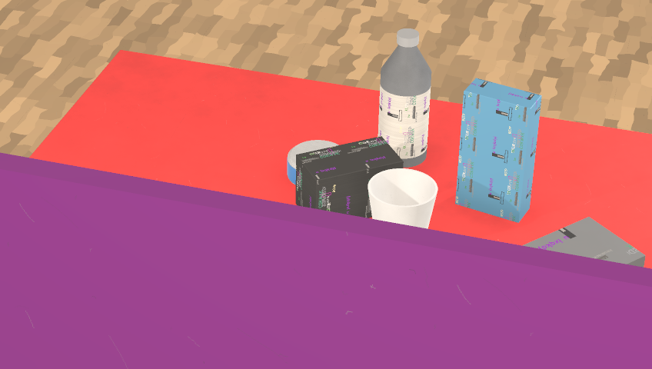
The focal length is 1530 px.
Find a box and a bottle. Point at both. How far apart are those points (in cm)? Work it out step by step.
Box: at (497, 149), depth ≈ 198.5 cm
Bottle: at (405, 100), depth ≈ 207.6 cm
Difference in the image plane ≈ 13.4 cm
Depth difference = 207.6 - 198.5 = 9.1 cm
Distance = √(difference in the image plane² + depth difference²) = √(13.4² + 9.1²) = 16.2 cm
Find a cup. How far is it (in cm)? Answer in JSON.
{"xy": [402, 197], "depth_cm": 198.9}
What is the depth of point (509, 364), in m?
1.06
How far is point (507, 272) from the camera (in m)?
1.02
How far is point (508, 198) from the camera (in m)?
2.02
